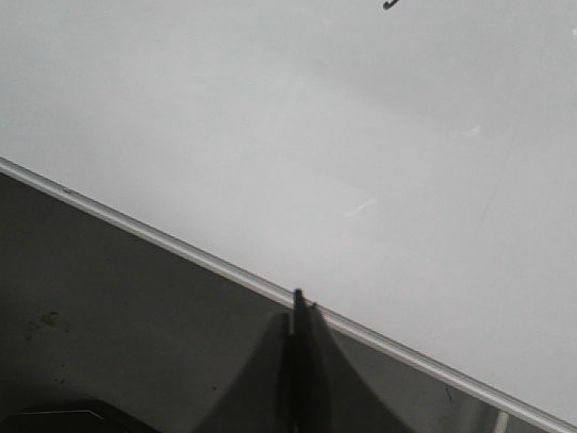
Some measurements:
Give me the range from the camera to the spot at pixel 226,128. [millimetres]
411 millimetres.
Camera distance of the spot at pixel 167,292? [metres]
1.186 metres.
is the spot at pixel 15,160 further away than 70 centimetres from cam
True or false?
False.
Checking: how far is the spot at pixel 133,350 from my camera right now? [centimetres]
113.2 centimetres.
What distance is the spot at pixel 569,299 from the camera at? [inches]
14.8 inches.
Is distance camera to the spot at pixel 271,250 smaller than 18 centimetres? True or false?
False.
